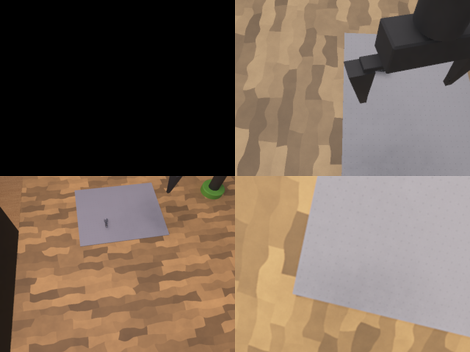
### distance from camera to the spot at pixel 407,304?
35.9 centimetres

### Camera distance of the spot at pixel 466,321?
36.6 centimetres

### Camera-to-spot at pixel 443,216 range?
31.3 centimetres

### Checking: how far is the spot at pixel 381,183 from my camera right now?
30.1 centimetres

